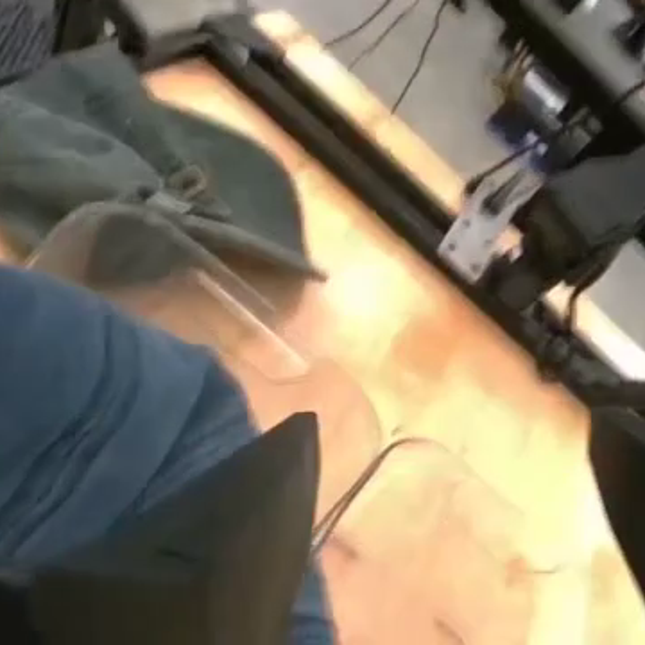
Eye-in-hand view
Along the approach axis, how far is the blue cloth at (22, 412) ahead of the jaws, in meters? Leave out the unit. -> 0.045
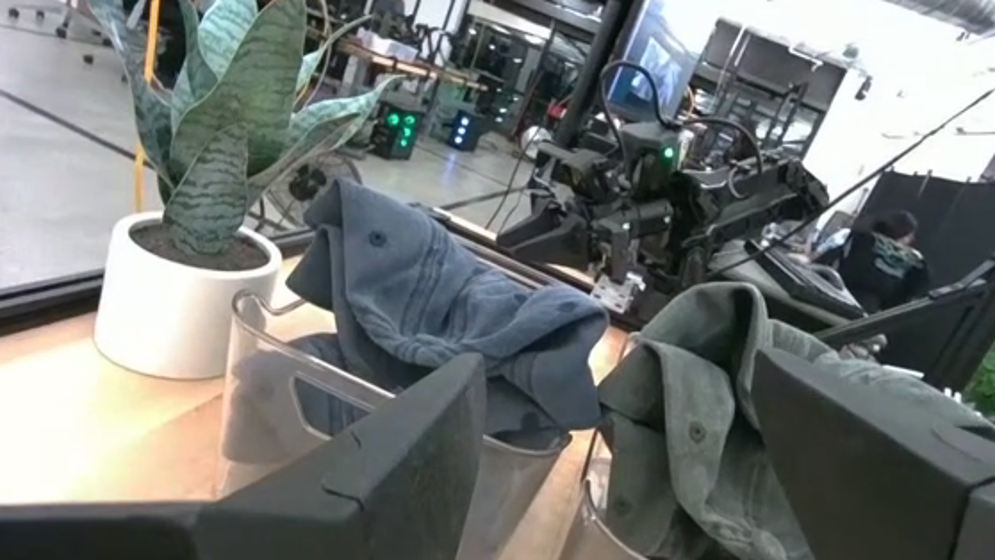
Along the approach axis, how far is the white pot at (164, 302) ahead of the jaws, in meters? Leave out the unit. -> 0.209
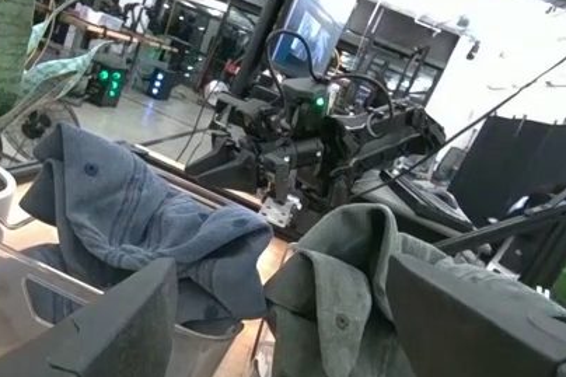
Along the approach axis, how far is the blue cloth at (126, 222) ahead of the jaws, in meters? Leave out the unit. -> 0.193
